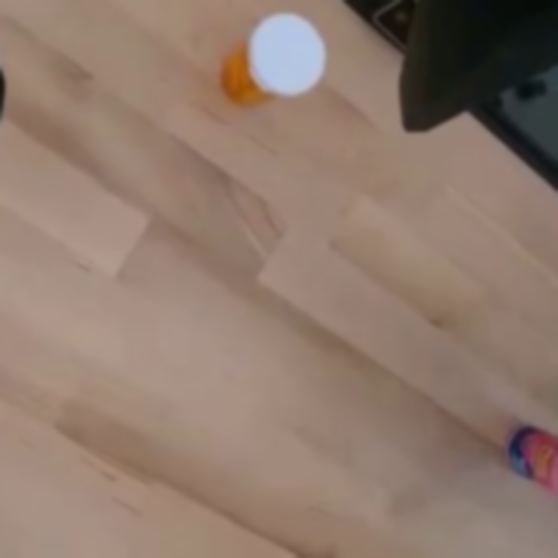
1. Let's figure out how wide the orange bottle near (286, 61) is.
Close to 0.042 meters.
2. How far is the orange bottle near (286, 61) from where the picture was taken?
Maybe 0.339 meters.
